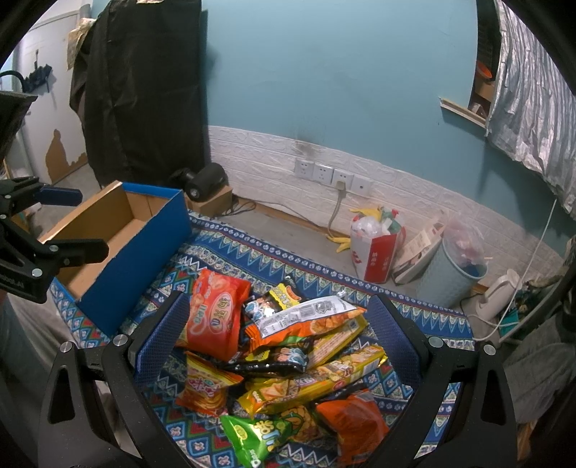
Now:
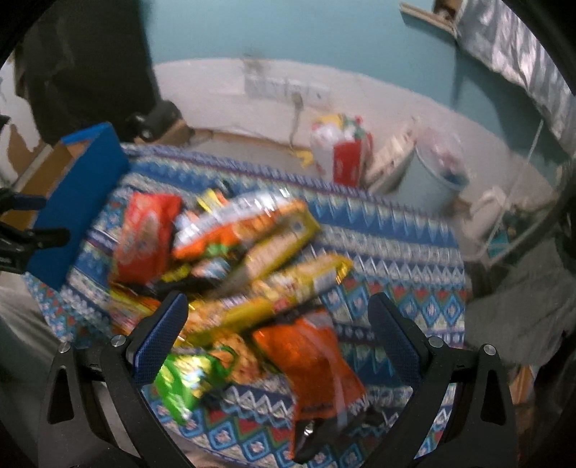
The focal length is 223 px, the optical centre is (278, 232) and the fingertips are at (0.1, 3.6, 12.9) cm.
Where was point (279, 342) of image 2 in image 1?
[338, 410]
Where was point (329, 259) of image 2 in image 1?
[372, 349]
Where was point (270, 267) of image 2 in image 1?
[330, 355]
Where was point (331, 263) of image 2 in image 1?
[376, 354]
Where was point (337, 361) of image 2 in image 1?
[381, 423]
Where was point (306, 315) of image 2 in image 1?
[355, 392]
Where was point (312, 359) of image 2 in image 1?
[363, 422]
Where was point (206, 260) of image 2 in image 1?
[285, 348]
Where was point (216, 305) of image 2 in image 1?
[290, 383]
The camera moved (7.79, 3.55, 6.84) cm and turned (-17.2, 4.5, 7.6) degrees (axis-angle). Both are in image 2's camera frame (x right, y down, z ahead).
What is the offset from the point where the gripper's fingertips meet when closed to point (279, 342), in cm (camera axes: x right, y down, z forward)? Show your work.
Match in image 1: (338, 410)
Lens distortion: too large to triangulate
Depth ~ 19.0 cm
Right of the camera ~ 0.1 cm
Down from the camera ~ 10.3 cm
From the fingertips = (right, down, depth) - fingertips = (0.1, 10.3, 19.0) - (0.1, 3.6, 12.9) = (0.0, 6.7, 6.1) cm
Between the fingers? no
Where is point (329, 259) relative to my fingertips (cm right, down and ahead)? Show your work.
Match in image 1: (372, 349)
Lens distortion: too large to triangulate
Depth ~ 26.8 cm
Right of the camera = (x - centre x) * depth / focal length = (329 - 278) * 26.8 / 223 = 6.1 cm
Down from the camera = (y - centre y) * depth / focal length = (259 - 232) * 26.8 / 223 = 3.2 cm
From the fingertips = (right, down, depth) - fingertips = (6.1, 3.2, 26.8) - (0.1, 3.6, 12.9) = (6.0, -0.4, 13.9) cm
Between the fingers? no
